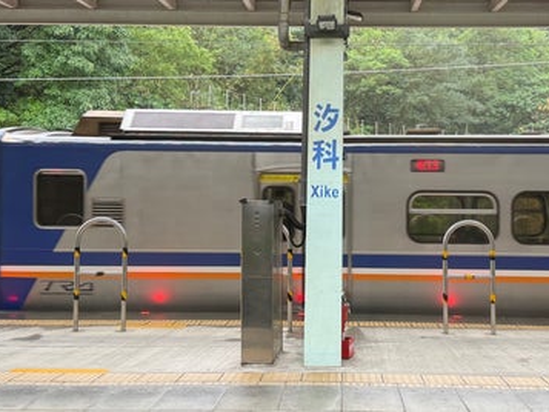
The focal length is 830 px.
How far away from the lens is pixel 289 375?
726 cm

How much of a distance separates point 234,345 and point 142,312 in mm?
3105

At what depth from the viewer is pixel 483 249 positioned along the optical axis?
11.3m

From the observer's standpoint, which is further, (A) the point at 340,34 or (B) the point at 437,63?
(B) the point at 437,63

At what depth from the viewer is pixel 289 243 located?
33.2ft

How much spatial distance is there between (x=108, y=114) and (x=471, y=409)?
781 centimetres

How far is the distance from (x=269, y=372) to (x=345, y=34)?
313cm

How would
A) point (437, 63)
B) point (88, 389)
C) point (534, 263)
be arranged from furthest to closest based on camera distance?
point (437, 63), point (534, 263), point (88, 389)

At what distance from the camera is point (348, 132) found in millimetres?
12375

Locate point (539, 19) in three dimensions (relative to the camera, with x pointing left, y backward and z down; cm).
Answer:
(-339, -1045, -240)

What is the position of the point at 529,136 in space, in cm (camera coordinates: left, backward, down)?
(-359, -1148, -99)

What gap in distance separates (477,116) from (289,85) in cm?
973

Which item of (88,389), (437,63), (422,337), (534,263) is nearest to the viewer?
(88,389)

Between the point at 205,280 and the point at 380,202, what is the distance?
2663 mm

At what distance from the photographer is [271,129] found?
1173 cm

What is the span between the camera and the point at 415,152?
1138 centimetres

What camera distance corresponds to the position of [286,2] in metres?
8.10

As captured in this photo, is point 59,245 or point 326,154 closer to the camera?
point 326,154

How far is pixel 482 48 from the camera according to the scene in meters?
42.6

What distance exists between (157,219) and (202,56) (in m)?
22.9

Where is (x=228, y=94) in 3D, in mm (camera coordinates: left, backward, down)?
(2108, -38486, -5136)

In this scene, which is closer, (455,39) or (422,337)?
(422,337)

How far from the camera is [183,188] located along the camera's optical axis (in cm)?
1167
